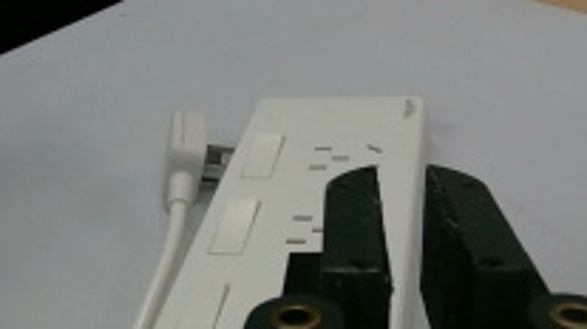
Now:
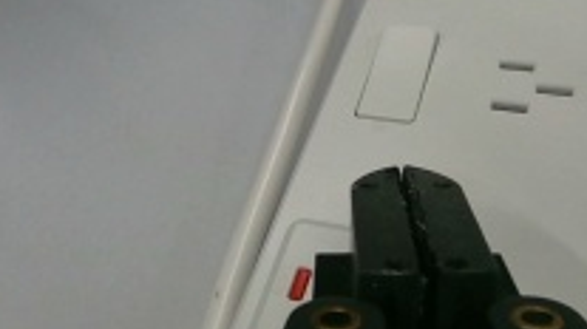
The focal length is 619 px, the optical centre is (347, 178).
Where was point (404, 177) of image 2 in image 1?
on the gripper
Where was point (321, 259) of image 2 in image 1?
on the gripper
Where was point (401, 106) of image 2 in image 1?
out of view
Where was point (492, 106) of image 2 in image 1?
out of view
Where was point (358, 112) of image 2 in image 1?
out of view
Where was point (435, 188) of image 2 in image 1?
on the gripper
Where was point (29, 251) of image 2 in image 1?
out of view
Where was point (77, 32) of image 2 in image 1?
out of view
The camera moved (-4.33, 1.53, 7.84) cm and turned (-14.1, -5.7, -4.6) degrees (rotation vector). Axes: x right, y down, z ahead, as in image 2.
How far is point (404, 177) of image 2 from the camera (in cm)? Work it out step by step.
Same point in image 1: it moves with the camera, so can't triangulate
Depth ~ 10.3 cm
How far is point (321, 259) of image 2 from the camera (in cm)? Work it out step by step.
Same point in image 1: it moves with the camera, so can't triangulate
Depth ~ 8.8 cm
